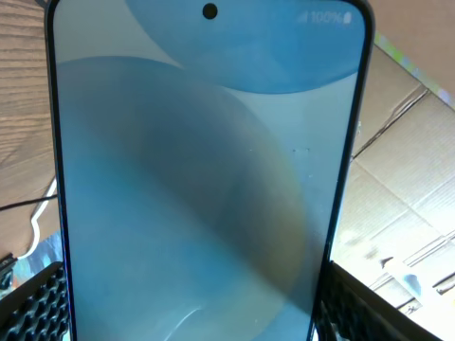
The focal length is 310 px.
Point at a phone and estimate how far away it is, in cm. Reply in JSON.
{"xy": [203, 189], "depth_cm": 7.8}
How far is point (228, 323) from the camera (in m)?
0.09
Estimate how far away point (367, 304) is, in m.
0.07
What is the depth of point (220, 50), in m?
0.07
